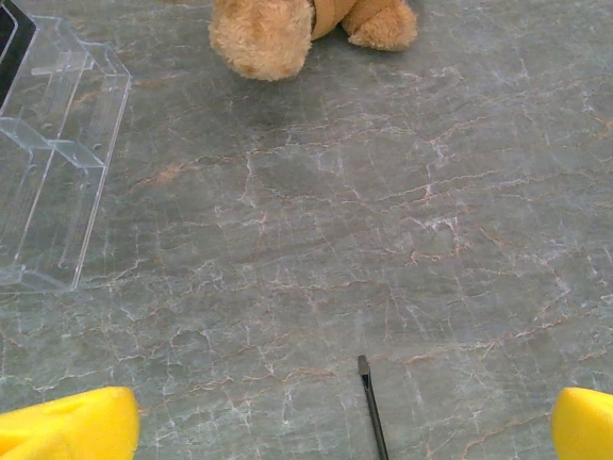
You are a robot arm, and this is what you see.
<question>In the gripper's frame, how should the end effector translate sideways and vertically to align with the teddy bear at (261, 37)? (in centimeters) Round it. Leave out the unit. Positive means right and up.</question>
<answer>-5, 8</answer>
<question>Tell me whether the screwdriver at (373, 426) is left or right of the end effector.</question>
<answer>right</answer>
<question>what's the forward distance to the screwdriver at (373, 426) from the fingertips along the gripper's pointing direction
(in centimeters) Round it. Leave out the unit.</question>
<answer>10</answer>
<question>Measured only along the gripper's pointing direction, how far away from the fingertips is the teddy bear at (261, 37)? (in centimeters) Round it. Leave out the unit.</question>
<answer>21</answer>
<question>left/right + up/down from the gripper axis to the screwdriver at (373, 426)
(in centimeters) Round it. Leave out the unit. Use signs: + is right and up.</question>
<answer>2, -12</answer>
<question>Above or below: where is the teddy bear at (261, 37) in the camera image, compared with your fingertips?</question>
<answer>above</answer>
